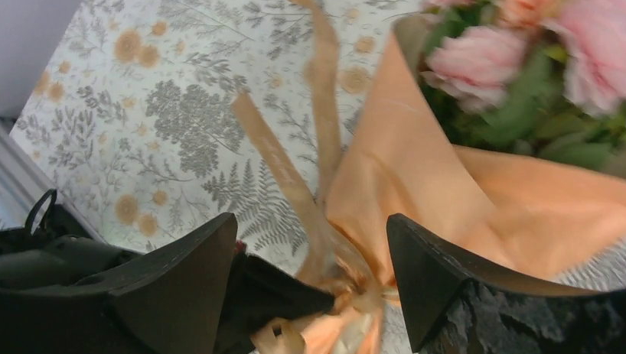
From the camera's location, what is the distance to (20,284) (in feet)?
0.53

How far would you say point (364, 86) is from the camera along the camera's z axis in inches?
13.56

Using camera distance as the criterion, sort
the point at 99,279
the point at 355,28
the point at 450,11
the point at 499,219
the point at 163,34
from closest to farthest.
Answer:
1. the point at 99,279
2. the point at 499,219
3. the point at 450,11
4. the point at 355,28
5. the point at 163,34

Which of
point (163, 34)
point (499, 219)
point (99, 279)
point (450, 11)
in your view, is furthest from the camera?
point (163, 34)

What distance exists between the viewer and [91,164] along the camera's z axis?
1.486ft

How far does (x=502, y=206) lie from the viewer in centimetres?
23.9

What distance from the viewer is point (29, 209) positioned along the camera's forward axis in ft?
1.59

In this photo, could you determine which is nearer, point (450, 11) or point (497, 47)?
point (497, 47)

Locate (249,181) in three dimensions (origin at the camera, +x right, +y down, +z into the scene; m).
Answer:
(-0.073, 0.005, 0.379)

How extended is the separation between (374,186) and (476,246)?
0.09 m

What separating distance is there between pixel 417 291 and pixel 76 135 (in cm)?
52.3

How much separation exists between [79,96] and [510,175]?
1.766 feet

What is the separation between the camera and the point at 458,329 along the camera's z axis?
0.255ft

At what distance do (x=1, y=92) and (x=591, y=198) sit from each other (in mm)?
753

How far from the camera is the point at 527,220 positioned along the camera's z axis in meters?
0.24

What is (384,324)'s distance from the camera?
32.4cm

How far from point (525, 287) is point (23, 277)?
21.6 centimetres

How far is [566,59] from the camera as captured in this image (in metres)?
0.20

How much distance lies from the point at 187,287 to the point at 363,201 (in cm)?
18.3

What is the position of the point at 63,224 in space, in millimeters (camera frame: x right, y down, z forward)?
(-343, 65, 449)

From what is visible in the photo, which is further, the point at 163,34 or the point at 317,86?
the point at 163,34

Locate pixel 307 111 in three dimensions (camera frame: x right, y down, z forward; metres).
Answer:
(-0.006, -0.072, 0.362)
